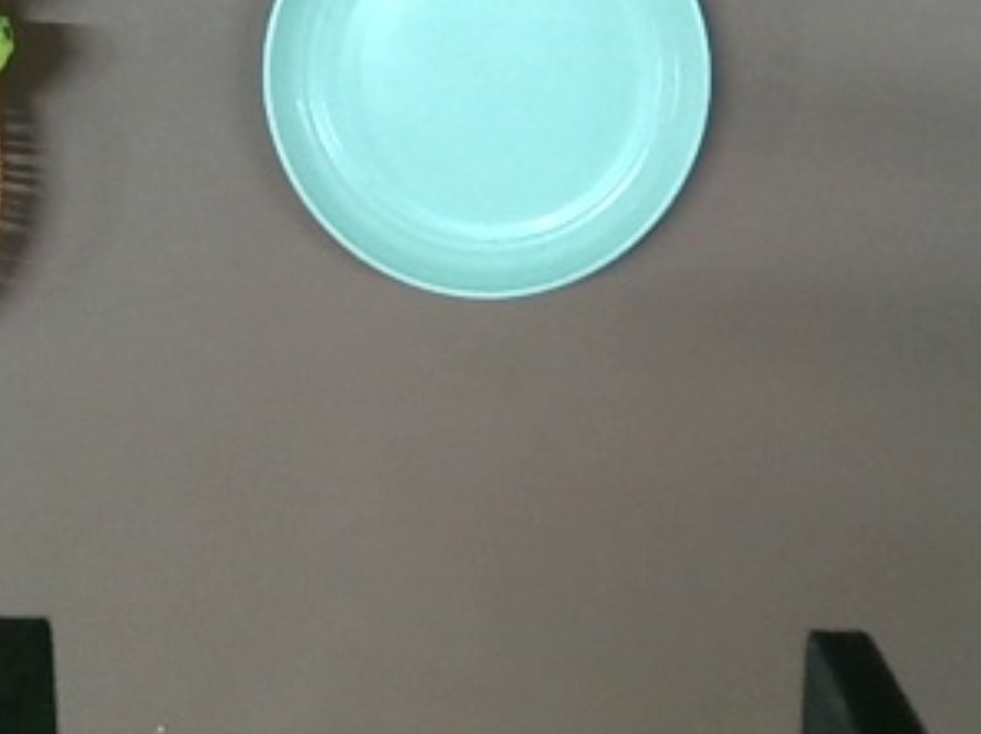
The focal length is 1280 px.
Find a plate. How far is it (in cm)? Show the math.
Pixel: (492, 70)
Edges: (265, 75), (712, 75)
Size in pixels = 712 - 265 = 447 px
Real size ≈ 19.9 cm
Depth = focal length × real size / size in pixels = 1280 × 19.9 / 447 = 57.0 cm
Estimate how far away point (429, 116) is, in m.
0.592
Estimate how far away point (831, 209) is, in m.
0.602
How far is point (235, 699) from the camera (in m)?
0.677
